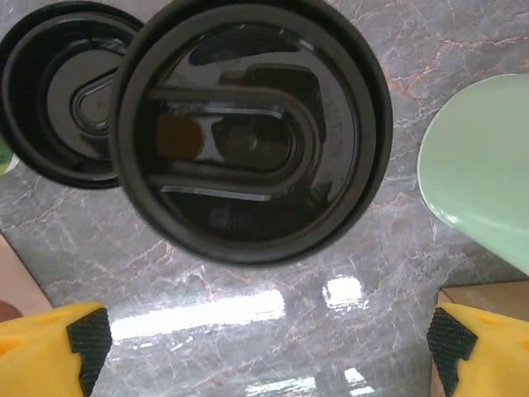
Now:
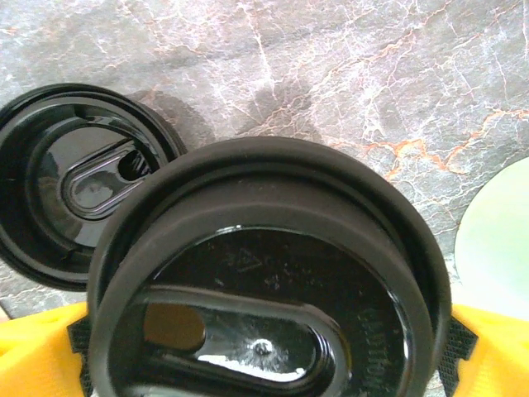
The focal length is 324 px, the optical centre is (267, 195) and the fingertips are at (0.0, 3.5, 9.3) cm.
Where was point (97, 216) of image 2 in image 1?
[102, 131]
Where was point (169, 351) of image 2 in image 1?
[177, 160]
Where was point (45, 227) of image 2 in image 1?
[55, 141]
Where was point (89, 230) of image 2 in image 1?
[96, 143]
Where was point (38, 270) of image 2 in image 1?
[55, 170]
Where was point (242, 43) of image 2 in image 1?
out of view
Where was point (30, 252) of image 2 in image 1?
[47, 157]
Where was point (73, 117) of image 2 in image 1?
[82, 40]
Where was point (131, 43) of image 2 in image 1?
out of view
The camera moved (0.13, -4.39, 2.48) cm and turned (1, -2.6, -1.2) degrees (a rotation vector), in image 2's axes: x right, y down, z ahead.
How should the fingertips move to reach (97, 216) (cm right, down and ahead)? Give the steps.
In image 1: (102, 131)
Lens distortion: small
Corrected for the turn = (102, 131) rotated by (-1, 2.6, 1.2) degrees = (122, 135)
Shift in y = 135 - 216 = -81 px
Pixels from centre = 135 - 195 = -60 px
Depth = (focal length × move down - pixels from centre × move ahead) / shift = (324 × (-4.39) - (-60) × 2.48) / (-81) = (-1422.36 - (-148.8)) / (-81) = -1273.56 / (-81) = 15.7 cm
Right of the camera = (x - centre x) × depth / focal length = (97 - 267) × 15.7 / 324 = -8.2 cm
Down from the camera = (y - centre y) × depth / focal length = (216 - 195) × 15.7 / 324 = 1.0 cm
From the fingertips = (right, down, depth) - fingertips = (-8.2, 1.0, 15.7) - (0.0, 3.5, 9.3) = (-8.2, -2.5, 6.4) cm
Is that point where the fingertips would close? no
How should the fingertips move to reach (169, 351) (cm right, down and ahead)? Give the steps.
In image 1: (177, 160)
Lens distortion: small
Corrected for the turn = (177, 160) rotated by (-1, 2.6, 1.2) degrees = (193, 164)
Shift in y = 164 - 351 = -187 px
Pixels from centre = 164 - 195 = -31 px
Depth = (focal length × move down - pixels from centre × move ahead) / shift = (324 × (-4.39) - (-31) × 2.48) / (-187) = (-1422.36 - (-76.88)) / (-187) = -1345.48 / (-187) = 7.2 cm
Right of the camera = (x - centre x) × depth / focal length = (169 - 267) × 7.2 / 324 = -2.2 cm
Down from the camera = (y - centre y) × depth / focal length = (351 - 195) × 7.2 / 324 = 3.5 cm
From the fingertips = (right, down, depth) - fingertips = (-2.2, 3.5, 7.2) - (0.0, 3.5, 9.3) = (-2.2, 0.0, -2.1) cm
Is that point where the fingertips would close? maybe
